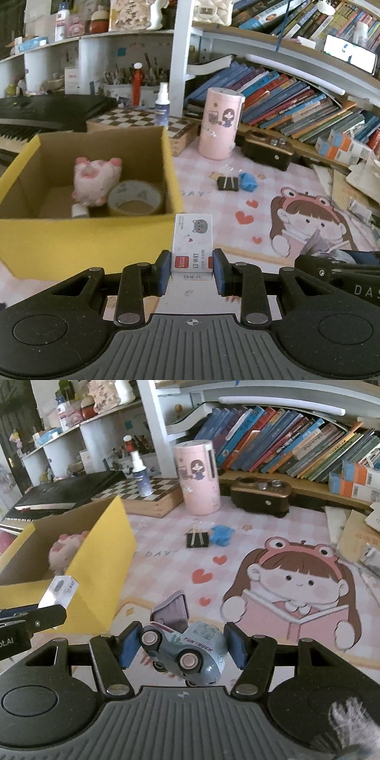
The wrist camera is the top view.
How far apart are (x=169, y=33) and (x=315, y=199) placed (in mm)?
608

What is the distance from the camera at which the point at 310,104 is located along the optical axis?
54.2 centimetres

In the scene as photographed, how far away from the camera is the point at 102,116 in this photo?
0.571 meters

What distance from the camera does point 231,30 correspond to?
436mm

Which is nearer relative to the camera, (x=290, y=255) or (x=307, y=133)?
(x=290, y=255)

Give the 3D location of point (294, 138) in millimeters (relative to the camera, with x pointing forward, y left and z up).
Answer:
(622, -330, 166)

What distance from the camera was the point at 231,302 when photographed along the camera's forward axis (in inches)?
9.61

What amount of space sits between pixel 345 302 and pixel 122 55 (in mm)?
1060

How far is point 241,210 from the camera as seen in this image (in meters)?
0.386

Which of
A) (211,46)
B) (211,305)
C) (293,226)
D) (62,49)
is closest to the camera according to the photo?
(211,305)

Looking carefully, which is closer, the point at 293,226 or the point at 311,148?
the point at 293,226

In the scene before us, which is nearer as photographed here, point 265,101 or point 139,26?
point 139,26

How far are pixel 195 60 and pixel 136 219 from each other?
70.7 cm

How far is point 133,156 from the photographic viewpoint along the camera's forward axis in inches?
14.62

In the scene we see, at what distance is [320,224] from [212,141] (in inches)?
11.89

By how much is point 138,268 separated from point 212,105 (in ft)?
1.404

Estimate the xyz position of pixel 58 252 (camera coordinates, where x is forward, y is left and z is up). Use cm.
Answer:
(19.4, 14.0, -6.5)

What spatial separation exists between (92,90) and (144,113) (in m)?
0.353

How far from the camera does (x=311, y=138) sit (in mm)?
599

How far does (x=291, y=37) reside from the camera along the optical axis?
455 mm

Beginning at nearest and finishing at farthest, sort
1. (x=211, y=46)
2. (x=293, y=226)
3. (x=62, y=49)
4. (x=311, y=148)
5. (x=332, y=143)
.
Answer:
1. (x=293, y=226)
2. (x=332, y=143)
3. (x=311, y=148)
4. (x=211, y=46)
5. (x=62, y=49)

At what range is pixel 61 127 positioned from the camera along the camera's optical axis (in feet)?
1.765

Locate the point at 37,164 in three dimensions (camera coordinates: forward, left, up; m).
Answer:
(0.311, 0.266, 0.048)
